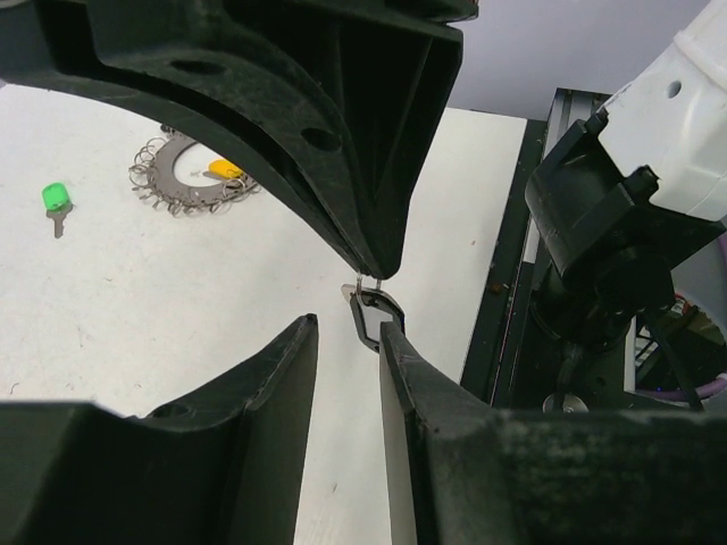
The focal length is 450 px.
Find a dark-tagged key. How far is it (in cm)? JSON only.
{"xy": [375, 307], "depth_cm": 16.6}
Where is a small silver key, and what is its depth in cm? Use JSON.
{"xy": [59, 215], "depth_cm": 44.8}
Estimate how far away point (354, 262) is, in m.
0.153
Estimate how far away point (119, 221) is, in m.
0.437
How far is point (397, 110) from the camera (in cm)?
12.2
